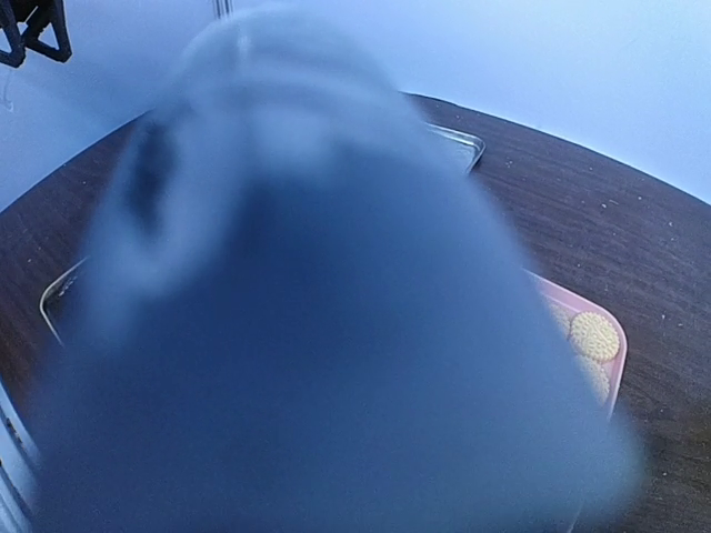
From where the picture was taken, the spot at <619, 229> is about thirty-seven centimetres away.
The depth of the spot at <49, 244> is thirty-five centimetres.
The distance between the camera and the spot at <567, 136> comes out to fifty-four centimetres.
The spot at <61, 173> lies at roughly forty-seven centimetres from the camera.
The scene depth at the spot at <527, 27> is forty-six centimetres.
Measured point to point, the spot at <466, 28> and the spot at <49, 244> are sixty-eight centimetres apart.
